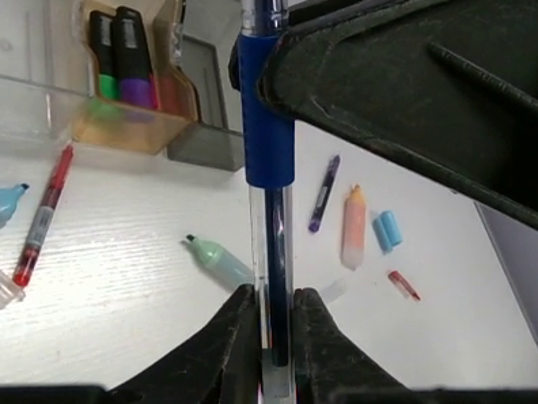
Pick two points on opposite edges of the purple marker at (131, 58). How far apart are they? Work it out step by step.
Physical size ≈ 2.7 cm
Endpoints: (115, 60), (148, 56)
Apparent size = √((148 - 115)² + (60 - 56)²) = 33 px
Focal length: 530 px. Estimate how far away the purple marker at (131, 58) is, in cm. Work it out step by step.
Depth = focal length × physical size / apparent size = 530 × 2.7 / 33 = 43.4 cm
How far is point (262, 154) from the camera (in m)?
0.104
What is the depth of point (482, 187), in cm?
11.9
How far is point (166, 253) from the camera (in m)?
0.424
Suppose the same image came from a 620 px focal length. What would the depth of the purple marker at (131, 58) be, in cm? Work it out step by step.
Depth = focal length × physical size / apparent size = 620 × 2.7 / 33 = 50.7 cm
